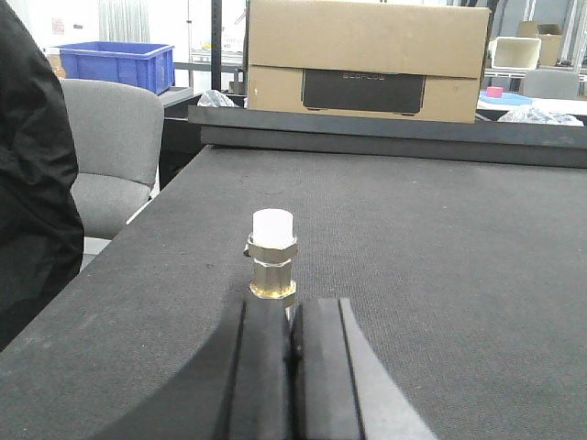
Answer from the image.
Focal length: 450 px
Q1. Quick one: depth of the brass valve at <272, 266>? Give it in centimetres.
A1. 35.8 cm

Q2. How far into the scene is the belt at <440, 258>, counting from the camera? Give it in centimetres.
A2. 51.6 cm

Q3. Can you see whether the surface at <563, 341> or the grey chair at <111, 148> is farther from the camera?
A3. the grey chair at <111, 148>

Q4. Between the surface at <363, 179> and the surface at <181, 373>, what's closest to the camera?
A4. the surface at <181, 373>

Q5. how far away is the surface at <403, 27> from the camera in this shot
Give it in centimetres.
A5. 88.0 cm

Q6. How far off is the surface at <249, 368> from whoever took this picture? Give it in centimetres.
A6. 8.0 cm

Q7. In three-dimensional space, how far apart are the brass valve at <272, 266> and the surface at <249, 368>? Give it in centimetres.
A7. 27.9 cm

